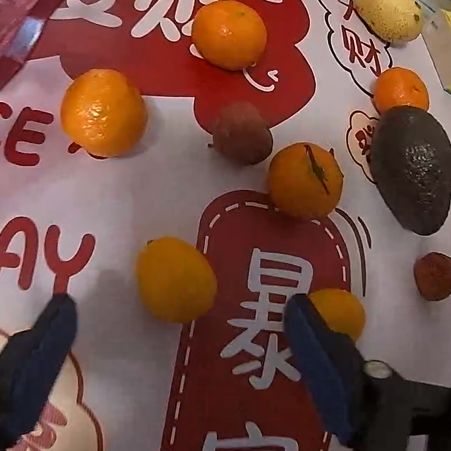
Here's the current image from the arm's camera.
Horizontally in the image, is the avocado on the left or the right of the brown wrinkled fruit near (242, 137)?
Answer:
right
Is the width of the brown wrinkled fruit near (242, 137) small enough for fingers that open to 1 centimeter? Reply YES or NO.
Answer:
NO
